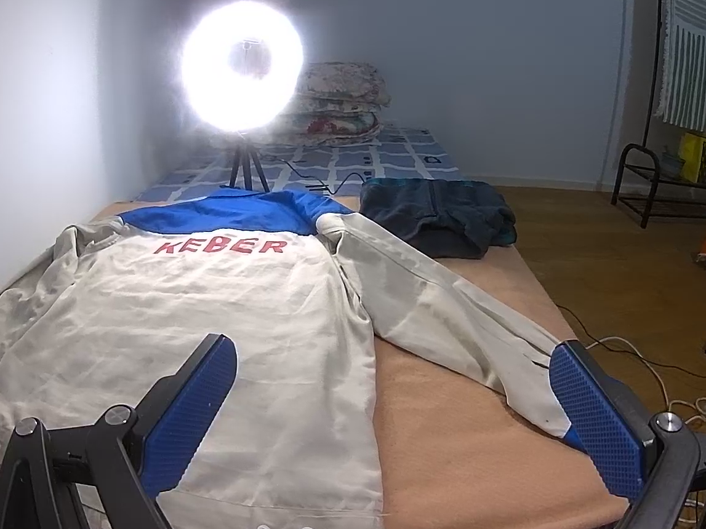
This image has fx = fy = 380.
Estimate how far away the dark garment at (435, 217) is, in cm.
64.6
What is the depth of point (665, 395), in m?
0.628
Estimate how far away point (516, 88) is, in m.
1.712
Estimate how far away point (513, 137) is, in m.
1.818
